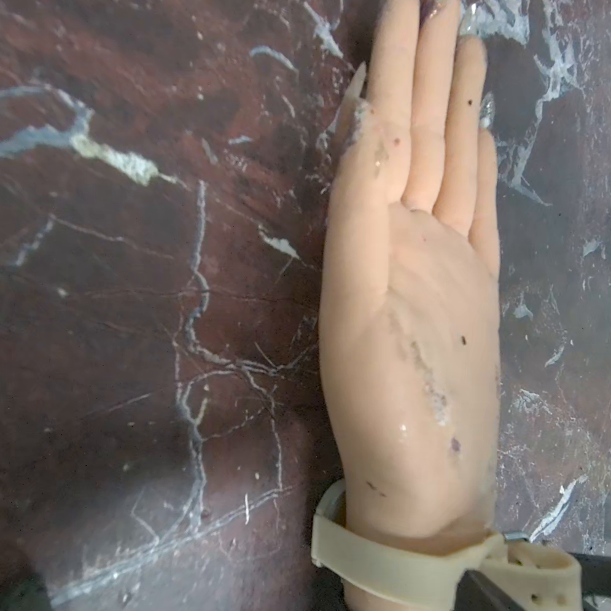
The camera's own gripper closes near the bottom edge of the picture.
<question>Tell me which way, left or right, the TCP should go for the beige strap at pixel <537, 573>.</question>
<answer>right</answer>
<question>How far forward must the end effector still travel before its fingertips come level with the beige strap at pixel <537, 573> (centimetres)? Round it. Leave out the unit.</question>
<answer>2</answer>
